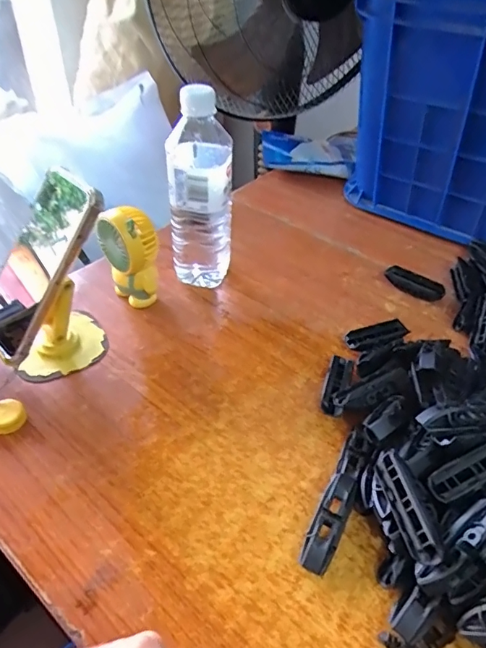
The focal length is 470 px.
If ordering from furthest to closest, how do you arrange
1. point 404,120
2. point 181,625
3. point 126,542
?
point 404,120 → point 126,542 → point 181,625

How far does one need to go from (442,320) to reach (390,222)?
0.790 ft

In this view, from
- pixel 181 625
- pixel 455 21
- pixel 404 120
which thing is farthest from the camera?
pixel 404 120

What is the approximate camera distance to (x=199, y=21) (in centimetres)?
59.8

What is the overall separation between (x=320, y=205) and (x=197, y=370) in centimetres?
38.3

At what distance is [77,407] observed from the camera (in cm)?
42.9

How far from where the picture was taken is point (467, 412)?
0.35 metres

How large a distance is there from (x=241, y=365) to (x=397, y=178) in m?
0.38

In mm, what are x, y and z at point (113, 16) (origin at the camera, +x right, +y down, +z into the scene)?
(-298, -705, 1085)

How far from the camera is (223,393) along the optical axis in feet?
1.46

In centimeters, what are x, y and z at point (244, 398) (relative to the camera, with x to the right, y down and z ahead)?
(0.1, 7.0, 44.2)

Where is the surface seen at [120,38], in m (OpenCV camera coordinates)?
(-0.266, -0.619, 1.026)

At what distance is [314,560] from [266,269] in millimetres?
359

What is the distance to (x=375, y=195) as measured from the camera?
27.35 inches

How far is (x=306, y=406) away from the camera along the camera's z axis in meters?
0.44

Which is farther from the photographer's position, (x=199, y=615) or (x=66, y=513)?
(x=66, y=513)

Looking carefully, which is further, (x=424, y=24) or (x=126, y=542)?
(x=424, y=24)

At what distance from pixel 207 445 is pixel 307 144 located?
1.862 feet

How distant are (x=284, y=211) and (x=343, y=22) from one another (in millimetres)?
277

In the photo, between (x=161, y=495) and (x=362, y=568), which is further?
(x=161, y=495)

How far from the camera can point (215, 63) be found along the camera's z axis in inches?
25.33

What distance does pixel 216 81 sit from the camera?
2.240 feet

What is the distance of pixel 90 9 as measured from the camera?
117.8 centimetres
